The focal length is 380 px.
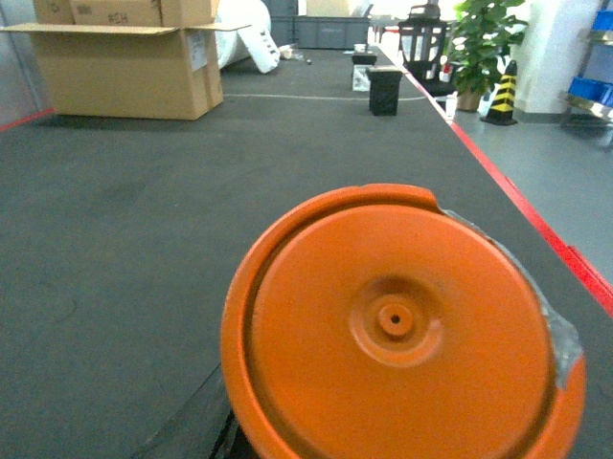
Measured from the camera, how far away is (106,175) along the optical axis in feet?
2.669

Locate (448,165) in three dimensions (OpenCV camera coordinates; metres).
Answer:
(0.314, -0.168, 0.886)

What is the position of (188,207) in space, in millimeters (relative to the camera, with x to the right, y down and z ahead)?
(-224, -55, 693)

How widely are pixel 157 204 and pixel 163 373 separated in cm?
39.7

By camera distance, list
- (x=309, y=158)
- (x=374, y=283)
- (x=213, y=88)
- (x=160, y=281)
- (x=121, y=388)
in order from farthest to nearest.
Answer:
1. (x=213, y=88)
2. (x=309, y=158)
3. (x=160, y=281)
4. (x=121, y=388)
5. (x=374, y=283)

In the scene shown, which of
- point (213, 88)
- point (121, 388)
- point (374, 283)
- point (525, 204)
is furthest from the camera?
point (213, 88)

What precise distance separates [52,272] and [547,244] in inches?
28.83

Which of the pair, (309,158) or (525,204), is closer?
(525,204)

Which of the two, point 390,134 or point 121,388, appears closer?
point 121,388

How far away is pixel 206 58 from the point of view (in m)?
1.206

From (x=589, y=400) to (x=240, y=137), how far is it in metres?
0.924

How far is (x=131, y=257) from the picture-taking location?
1.814 feet

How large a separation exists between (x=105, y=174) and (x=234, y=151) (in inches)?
11.41

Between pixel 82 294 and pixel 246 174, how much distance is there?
427mm

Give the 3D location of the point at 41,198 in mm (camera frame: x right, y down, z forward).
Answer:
(-507, -75, 717)

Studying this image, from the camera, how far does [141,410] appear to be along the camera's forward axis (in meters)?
0.352

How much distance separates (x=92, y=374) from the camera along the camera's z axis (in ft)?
1.256

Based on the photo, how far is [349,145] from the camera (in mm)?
994

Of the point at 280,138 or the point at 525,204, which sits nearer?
the point at 525,204

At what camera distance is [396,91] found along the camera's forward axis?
1203 mm

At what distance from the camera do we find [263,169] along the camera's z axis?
33.61 inches

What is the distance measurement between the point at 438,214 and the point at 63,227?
0.702m

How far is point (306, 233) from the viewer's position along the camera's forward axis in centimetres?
7.4
